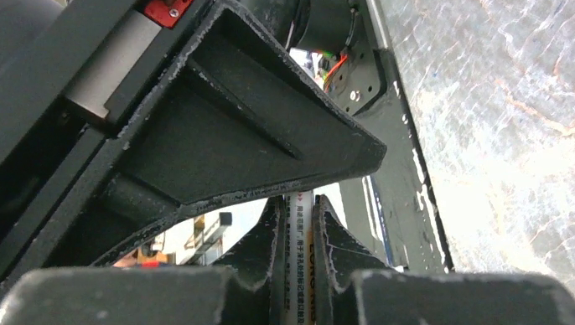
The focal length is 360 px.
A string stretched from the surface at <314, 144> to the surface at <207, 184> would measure 4.0 cm.
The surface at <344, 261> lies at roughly 7.9 cm from the camera.
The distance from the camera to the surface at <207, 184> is 10.9 cm.
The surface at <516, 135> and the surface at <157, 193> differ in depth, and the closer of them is the surface at <157, 193>.
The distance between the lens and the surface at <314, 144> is 12.7 cm.
